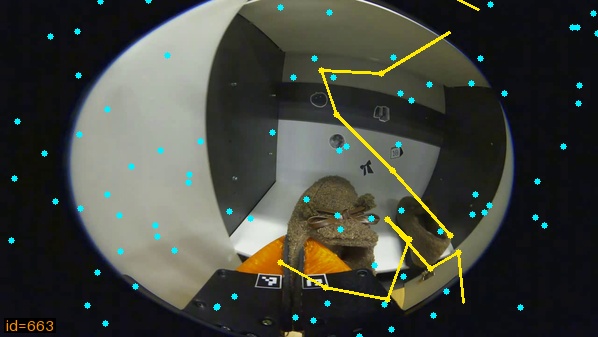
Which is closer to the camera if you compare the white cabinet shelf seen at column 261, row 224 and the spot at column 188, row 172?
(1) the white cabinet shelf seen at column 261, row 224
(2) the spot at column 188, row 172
2
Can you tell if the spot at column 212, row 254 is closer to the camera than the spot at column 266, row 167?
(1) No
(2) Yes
2
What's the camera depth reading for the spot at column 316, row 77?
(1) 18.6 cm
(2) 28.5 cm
2
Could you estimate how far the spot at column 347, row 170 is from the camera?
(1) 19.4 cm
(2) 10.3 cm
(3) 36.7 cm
3
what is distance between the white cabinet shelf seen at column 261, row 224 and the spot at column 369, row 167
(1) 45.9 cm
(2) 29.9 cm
2
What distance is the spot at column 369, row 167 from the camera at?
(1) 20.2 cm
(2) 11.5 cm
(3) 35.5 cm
3
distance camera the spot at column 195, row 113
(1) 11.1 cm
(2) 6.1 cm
1
